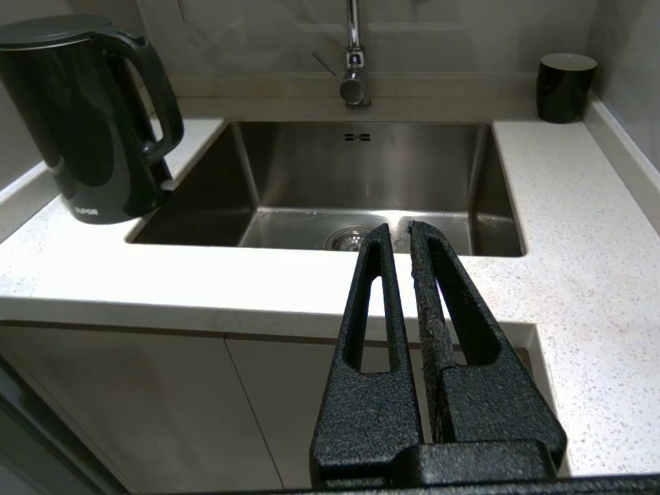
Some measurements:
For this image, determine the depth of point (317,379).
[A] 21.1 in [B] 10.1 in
A
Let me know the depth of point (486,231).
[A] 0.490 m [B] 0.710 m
B
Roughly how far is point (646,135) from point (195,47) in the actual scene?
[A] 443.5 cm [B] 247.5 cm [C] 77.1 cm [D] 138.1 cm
C
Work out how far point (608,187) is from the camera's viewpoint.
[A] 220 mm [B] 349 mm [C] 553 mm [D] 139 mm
C
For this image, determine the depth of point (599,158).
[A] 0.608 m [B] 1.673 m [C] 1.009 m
A
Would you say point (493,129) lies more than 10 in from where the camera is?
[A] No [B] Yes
B
